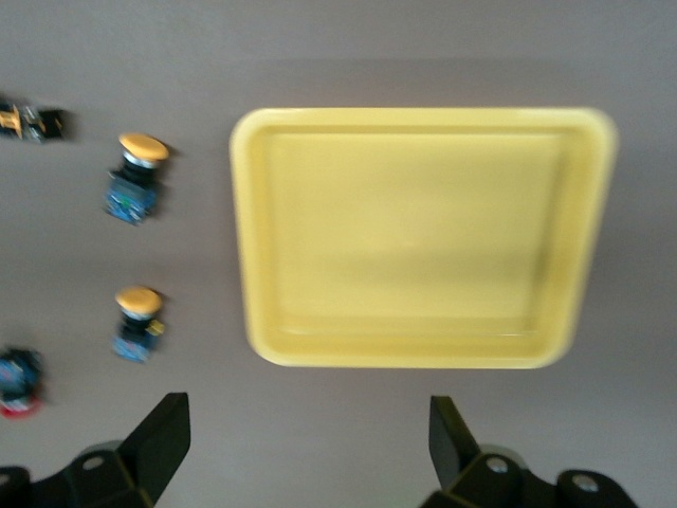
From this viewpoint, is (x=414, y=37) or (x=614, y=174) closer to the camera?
(x=414, y=37)

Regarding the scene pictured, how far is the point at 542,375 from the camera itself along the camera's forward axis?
1.539ft

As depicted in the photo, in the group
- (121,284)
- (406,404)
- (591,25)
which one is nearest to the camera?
(591,25)

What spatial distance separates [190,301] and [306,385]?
0.543 ft

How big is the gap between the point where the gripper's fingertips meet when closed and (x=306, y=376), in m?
0.33

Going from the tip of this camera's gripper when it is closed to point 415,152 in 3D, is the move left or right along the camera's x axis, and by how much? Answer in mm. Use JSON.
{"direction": "right", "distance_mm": 80}

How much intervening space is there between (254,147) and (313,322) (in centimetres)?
19.8

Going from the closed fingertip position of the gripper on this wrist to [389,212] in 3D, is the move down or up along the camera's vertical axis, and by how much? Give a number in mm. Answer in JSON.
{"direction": "up", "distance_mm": 103}

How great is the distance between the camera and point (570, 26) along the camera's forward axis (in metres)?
0.34

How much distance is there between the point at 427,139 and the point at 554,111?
10.9 cm

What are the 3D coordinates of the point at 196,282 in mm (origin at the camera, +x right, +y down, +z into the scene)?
(-155, 28, 438)

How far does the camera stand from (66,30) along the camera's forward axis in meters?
0.35

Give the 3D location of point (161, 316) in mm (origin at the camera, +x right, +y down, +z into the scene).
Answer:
(-201, 69, 456)

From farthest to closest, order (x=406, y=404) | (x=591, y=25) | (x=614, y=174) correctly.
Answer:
(x=406, y=404)
(x=614, y=174)
(x=591, y=25)

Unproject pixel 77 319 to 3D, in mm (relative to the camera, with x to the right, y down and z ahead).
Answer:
(-299, 72, 460)

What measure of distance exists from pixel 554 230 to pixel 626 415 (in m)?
0.27

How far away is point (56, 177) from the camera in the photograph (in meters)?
0.40

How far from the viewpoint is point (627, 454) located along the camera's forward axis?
0.51m

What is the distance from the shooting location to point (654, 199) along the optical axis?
39.1 cm

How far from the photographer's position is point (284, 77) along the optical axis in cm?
36.1

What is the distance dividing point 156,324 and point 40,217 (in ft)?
0.52

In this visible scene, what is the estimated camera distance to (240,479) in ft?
1.79

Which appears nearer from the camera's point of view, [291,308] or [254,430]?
[291,308]

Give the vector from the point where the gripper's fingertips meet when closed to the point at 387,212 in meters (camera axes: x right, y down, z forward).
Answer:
(0.057, -0.103, 0.241)

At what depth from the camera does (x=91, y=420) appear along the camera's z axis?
51.6 cm

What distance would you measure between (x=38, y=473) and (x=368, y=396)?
469mm

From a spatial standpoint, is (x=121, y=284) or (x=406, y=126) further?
(x=121, y=284)
